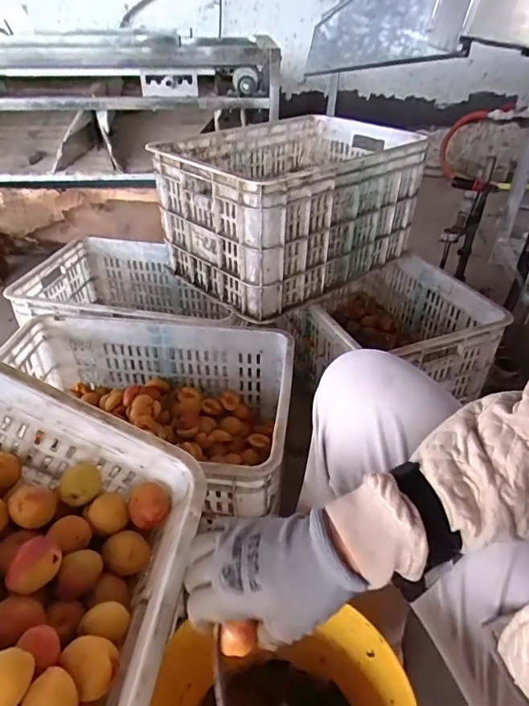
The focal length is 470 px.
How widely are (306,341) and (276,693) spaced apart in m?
0.69

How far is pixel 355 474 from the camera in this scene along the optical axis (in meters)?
0.48

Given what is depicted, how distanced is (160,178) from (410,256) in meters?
0.66

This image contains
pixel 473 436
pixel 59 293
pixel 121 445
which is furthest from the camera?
pixel 59 293

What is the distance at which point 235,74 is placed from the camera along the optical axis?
5.624 ft

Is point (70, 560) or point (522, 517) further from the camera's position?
point (70, 560)

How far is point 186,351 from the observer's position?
957 millimetres

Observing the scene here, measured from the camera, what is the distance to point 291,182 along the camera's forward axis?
0.80 m

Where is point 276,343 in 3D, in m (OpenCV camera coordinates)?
(0.023, -0.018, 0.920)

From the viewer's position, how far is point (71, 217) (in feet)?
5.57

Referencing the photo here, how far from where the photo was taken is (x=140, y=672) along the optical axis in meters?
0.36

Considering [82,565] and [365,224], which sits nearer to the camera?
[82,565]

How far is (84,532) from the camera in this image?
47.4cm

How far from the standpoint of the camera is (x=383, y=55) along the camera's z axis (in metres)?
0.92

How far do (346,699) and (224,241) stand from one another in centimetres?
73.8

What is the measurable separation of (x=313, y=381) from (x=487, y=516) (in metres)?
0.81

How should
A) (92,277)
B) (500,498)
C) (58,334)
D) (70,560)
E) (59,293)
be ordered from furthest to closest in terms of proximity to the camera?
(92,277), (59,293), (58,334), (70,560), (500,498)

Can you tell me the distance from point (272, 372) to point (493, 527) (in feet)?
2.15

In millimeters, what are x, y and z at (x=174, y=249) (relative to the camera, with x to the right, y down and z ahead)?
(-197, -227, 1034)

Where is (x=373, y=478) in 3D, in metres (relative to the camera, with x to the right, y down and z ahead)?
(0.083, 0.095, 0.356)

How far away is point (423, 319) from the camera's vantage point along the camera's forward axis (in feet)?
4.19

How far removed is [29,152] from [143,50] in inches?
21.52

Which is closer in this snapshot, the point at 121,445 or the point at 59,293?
the point at 121,445
